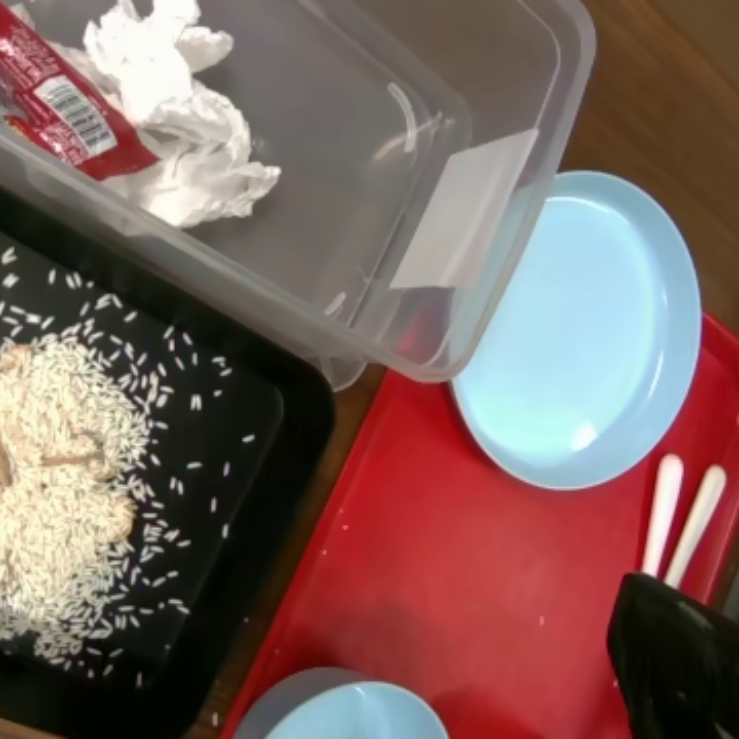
Prompt: To reach the red tray seen at (x=452, y=588), does the red-and-white wrapper need to go left or right, judging by the image?
Response: right

Prompt: would the red-and-white wrapper travel farther from the camera or closer to it on its way to the plate seen at (x=571, y=382)?
Response: farther

Prompt: Relative to the camera, is the red-and-white wrapper closer or farther than the red tray seen at (x=452, y=588)?
Response: closer

